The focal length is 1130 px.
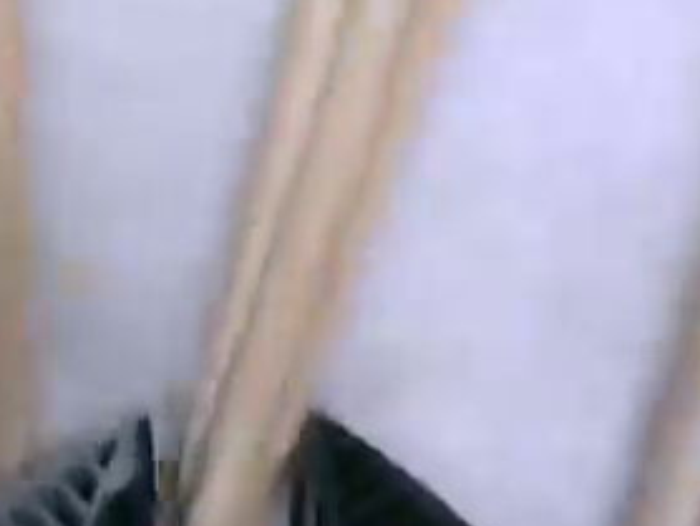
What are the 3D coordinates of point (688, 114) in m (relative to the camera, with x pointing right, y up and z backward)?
(0.036, 0.016, -0.127)

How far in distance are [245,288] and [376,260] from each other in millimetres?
15

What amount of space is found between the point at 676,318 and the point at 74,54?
7.4cm

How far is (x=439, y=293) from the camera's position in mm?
133

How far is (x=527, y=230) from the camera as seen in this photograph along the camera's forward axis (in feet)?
0.428

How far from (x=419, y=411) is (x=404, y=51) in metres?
0.044

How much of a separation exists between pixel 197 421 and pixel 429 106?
0.151 ft

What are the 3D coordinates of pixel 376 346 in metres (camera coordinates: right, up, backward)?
(0.003, -0.010, -0.134)

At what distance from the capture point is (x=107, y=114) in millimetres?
122

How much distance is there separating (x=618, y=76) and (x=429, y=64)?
0.020 meters

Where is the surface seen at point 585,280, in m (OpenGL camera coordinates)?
(0.027, -0.002, -0.133)

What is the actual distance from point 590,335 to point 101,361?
5.7 centimetres

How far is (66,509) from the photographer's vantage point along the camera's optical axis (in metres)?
0.111

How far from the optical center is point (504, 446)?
0.463 ft

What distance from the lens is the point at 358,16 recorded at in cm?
11.7

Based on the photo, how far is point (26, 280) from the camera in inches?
4.95

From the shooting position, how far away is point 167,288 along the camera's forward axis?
5.11 inches

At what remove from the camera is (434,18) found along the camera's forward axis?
118 millimetres
